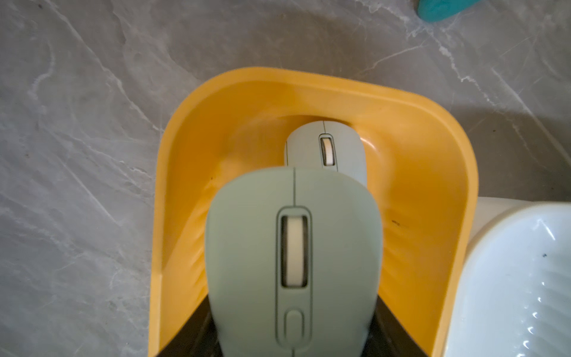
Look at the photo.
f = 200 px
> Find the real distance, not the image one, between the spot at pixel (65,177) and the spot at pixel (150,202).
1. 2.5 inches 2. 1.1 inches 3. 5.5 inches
1. 2.5 inches
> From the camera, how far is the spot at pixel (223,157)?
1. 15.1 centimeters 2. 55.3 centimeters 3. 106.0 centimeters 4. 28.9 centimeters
1. 15.1 centimeters
